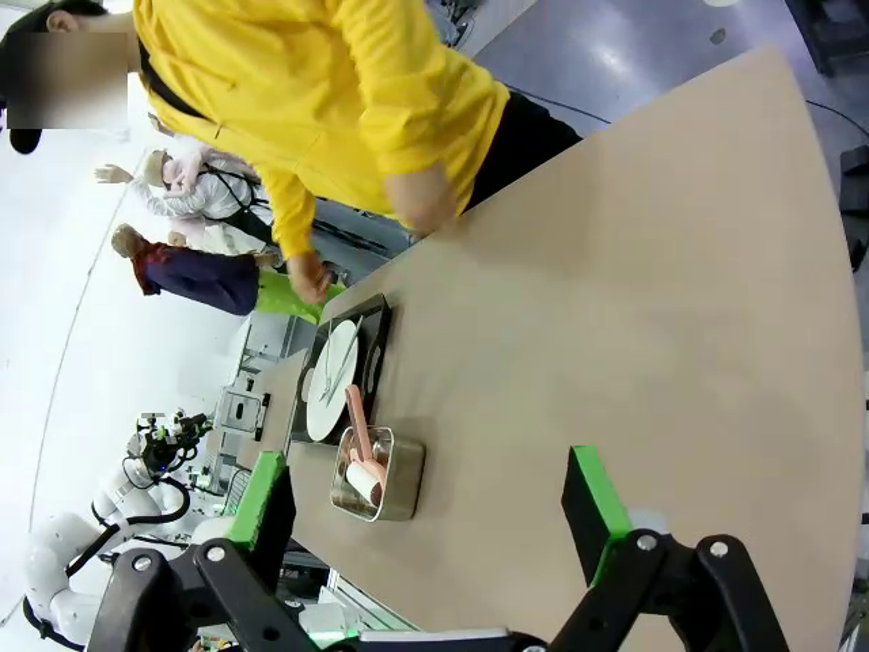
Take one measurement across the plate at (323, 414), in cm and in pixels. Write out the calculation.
Physical size ≈ 25.8 cm
Opposite edges: (315, 441), (348, 320)
Size in pixels = sqrt((348 - 315)^2 + (441 - 320)^2) = 125 px
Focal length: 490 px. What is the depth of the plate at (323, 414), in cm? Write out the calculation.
Distance from the camera = focal length * physical size / size in pixels = 490 * 25.8 / 125 = 101.1 cm
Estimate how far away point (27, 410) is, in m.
2.66
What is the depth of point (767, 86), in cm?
33.5
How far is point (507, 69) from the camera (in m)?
2.75
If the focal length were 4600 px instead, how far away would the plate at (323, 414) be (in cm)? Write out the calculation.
Distance from the camera = focal length * physical size / size in pixels = 4600 * 25.8 / 125 = 949.4 cm
